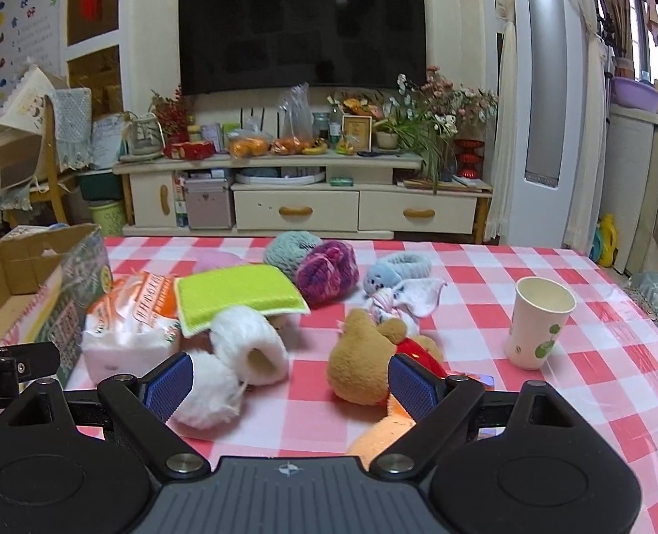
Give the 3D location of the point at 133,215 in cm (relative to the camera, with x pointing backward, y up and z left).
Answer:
(-164.9, 26.9, 99.5)

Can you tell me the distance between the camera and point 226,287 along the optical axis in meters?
0.344

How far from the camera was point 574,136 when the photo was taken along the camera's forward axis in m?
1.124

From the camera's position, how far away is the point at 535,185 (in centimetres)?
128.1

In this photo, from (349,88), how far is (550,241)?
115.1cm

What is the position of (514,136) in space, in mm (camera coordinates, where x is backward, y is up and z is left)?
(-1270, 532, -772)

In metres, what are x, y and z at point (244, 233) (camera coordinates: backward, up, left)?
(-1.603, 0.152, 0.382)

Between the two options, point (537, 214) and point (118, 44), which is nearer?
point (537, 214)

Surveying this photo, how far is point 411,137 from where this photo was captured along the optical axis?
1.514m

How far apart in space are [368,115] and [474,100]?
50.7 centimetres

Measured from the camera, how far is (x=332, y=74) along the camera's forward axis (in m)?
1.510

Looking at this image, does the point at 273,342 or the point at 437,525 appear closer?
the point at 437,525

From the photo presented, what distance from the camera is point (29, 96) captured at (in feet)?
3.697

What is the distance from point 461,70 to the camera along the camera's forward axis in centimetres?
148.9

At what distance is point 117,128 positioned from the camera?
5.401 ft

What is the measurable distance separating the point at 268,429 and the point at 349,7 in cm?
172.9

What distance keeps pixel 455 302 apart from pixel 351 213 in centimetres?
111.9

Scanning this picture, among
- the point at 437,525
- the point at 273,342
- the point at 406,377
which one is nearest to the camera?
the point at 437,525

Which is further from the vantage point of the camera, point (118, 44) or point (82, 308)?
point (118, 44)

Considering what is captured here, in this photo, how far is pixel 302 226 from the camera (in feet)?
5.149

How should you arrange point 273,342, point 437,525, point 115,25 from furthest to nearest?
point 115,25
point 273,342
point 437,525

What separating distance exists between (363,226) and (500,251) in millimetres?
989

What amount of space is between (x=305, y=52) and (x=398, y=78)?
0.446m
